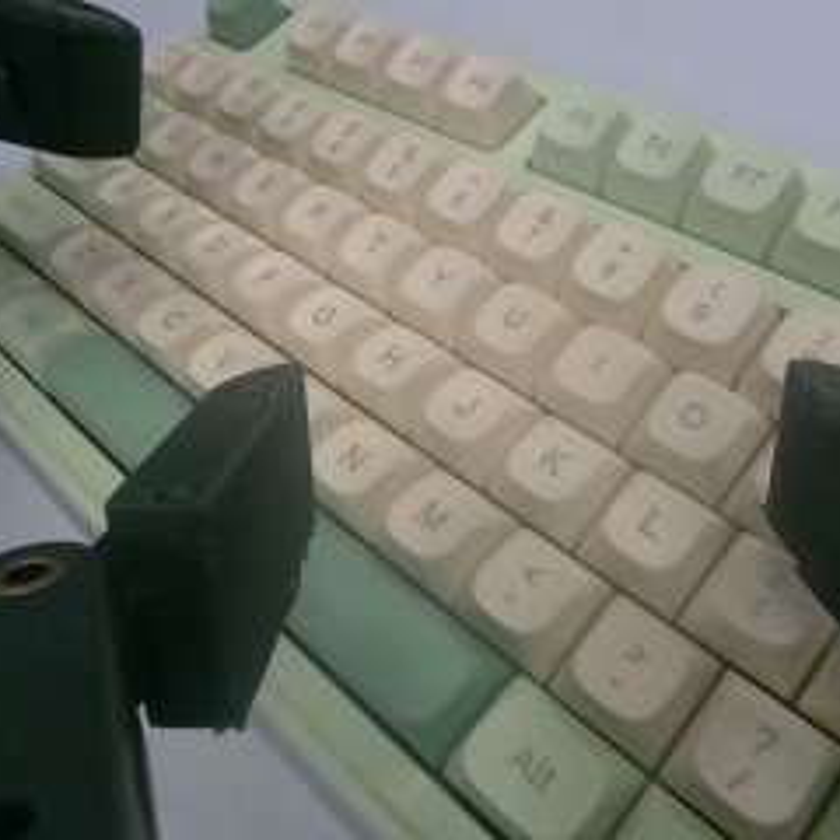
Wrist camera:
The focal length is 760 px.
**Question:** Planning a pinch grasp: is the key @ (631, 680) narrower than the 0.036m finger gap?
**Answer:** Yes

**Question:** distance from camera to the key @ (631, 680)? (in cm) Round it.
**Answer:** The key @ (631, 680) sits 10cm from the camera.

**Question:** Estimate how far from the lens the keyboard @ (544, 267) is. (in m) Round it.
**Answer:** The range from the camera to the keyboard @ (544, 267) is 0.14m.

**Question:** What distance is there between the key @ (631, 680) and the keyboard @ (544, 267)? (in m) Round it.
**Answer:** The actual distance between the key @ (631, 680) and the keyboard @ (544, 267) is close to 0.08m.

